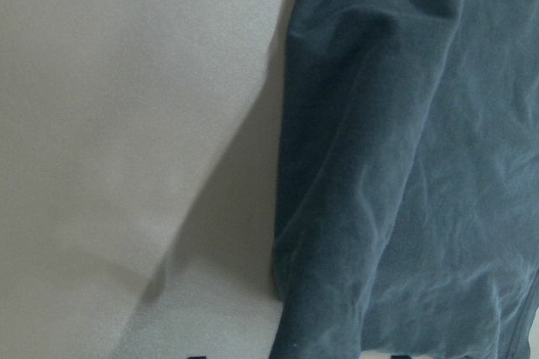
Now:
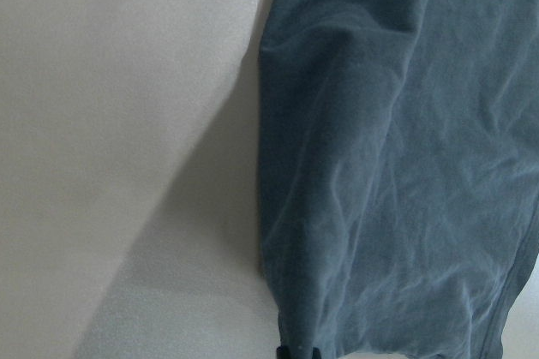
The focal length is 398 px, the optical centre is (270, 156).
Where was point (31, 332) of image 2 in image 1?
[46, 337]
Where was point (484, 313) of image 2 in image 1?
[512, 313]
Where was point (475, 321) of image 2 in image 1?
[502, 321]
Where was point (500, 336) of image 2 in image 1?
[527, 336]
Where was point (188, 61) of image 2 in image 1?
[211, 45]
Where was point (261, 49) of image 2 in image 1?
[289, 33]
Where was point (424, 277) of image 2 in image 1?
[454, 276]
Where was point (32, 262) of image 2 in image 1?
[47, 263]
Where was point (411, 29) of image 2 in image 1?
[452, 14]
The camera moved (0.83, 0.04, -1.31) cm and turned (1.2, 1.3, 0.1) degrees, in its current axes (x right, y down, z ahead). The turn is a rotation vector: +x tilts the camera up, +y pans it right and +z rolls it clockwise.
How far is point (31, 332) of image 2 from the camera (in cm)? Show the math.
Same point in image 1: (46, 337)
Lens distortion: small
With the camera's turn undone = (46, 337) rotated by (-1.2, -1.3, -0.1) degrees = (32, 350)
Disparity in y = 350 - 332 = 18 px
Pixels from centre = 350 - 156 = 194 px
Depth = (focal length · move down - pixels from centre · move ahead) / disparity = (398 · 0.04 - 194 · (-1.31)) / 18 = (15.92 - (-254.14)) / 18 = 270.06 / 18 = 15.0 cm
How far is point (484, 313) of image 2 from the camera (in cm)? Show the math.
Same point in image 1: (512, 313)
Lens distortion: small
With the camera's turn undone = (512, 313) rotated by (-1.2, -1.3, -0.1) degrees = (502, 320)
Disparity in x = 502 - 484 = 18 px
Pixels from centre = 502 - 270 = 232 px
Depth = (focal length · move right - pixels from centre · move ahead) / disparity = (398 · 0.83 - 232 · (-1.31)) / 18 = (330.34 - (-303.92)) / 18 = 634.26 / 18 = 35.2 cm
